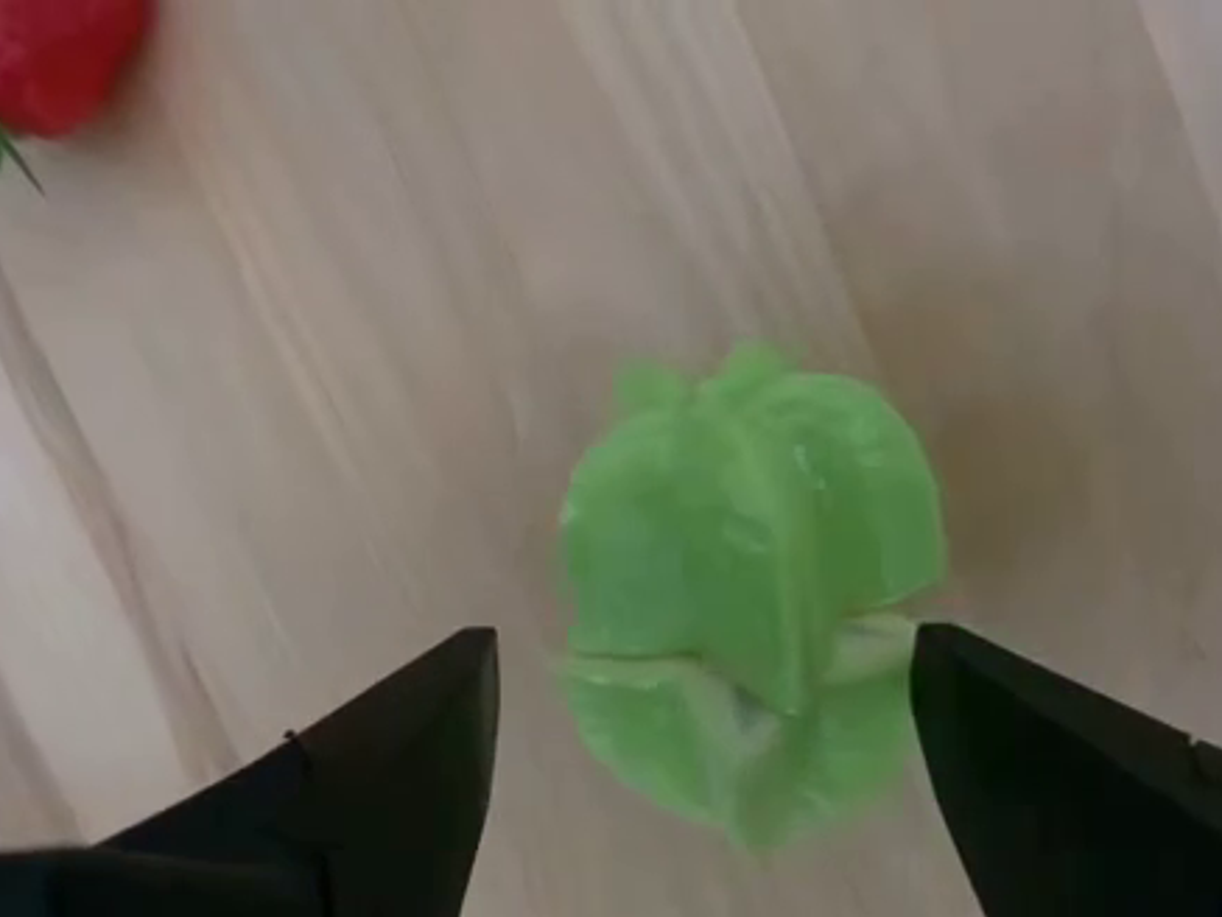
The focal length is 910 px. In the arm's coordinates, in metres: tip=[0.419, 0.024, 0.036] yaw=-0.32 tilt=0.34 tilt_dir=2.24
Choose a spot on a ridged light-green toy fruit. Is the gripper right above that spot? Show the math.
Ridged light-green toy fruit: at (753, 507)
Where the gripper would land: (703, 662)
Gap right in the picture ≈ 0.006 m
Gap up in the picture ≈ 0.020 m
Picture right, in the arm's axes = (cos(yaw), sin(yaw)) = (cos(-0.32), sin(-0.32)) = (0.949, -0.315)
Picture up, in the arm's axes = (-sin(yaw), cos(yaw)) = (0.315, 0.949)
Move = gap right × picture right + gap up × picture up = 0.006 × (0.949, -0.315) + 0.020 × (0.315, 0.949) = (0.012, 0.017) m
Goal = tip + move = (0.419, 0.024) + (0.012, 0.017) = (0.431, 0.041) m
Length of the move = √(0.012² + 0.017²) = 0.021 m
Lined up (within 0.02 m)? 0.021 ≥ 0.02, so no
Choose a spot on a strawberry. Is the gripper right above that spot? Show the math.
Strawberry: at (18, 74)
Where the gripper would land: (703, 662)
Gap right in the picture ≈ -0.110 m
Gap up in the picture ≈ 0.078 m
Picture right, in the arm's axes = (cos(yaw), sin(yaw)) = (cos(-0.32), sin(-0.32)) = (0.949, -0.315)
Picture up, in the arm's axes = (-sin(yaw), cos(yaw)) = (0.315, 0.949)
Move = gap right × picture right + gap up × picture up = -0.110 × (0.949, -0.315) + 0.078 × (0.315, 0.949) = (-0.080, 0.109) m
Goal = tip + move = (0.419, 0.024) + (-0.080, 0.109) = (0.339, 0.133) m
Length of the move = √((-0.080)² + 0.109²) = 0.135 m
Lined up (within 0.02 m)? 0.135 ≥ 0.02, so no
